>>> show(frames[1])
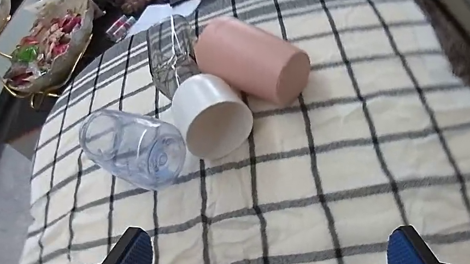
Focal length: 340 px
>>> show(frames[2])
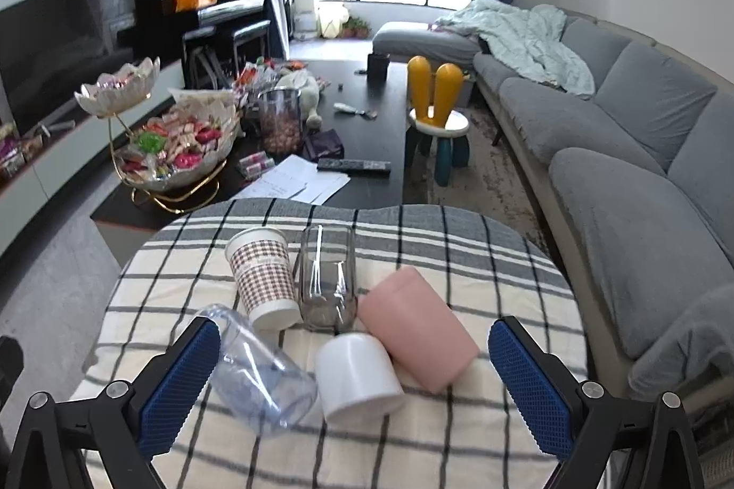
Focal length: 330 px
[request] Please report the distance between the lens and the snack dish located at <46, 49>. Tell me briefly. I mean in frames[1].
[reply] Close to 25.1 in.
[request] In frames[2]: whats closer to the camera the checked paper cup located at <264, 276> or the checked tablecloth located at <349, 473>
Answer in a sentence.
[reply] Pretty sure it's the checked tablecloth.
